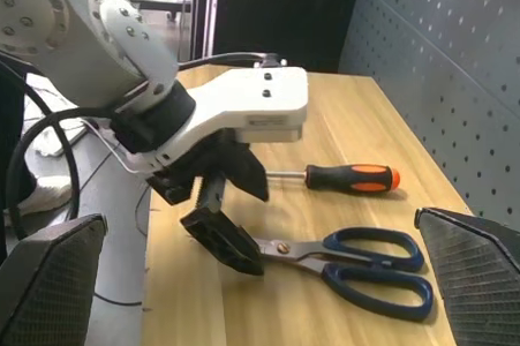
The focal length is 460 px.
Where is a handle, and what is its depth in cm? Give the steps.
Position in the image: (336, 275)
Edge pixels: (324, 280), (433, 302)
Span in pixels = sqrt((433 - 324)^2 + (302 - 280)^2) = 111 px
Real span: about 7.1 cm
Depth = focal length * real span / span in pixels = 460 * 7.1 / 111 = 29.4 cm
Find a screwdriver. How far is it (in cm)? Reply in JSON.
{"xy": [351, 178], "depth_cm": 38.8}
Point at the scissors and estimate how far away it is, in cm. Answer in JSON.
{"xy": [377, 266], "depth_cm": 32.2}
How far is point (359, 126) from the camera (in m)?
0.492
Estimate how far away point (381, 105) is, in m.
0.536
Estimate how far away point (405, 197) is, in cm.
40.0
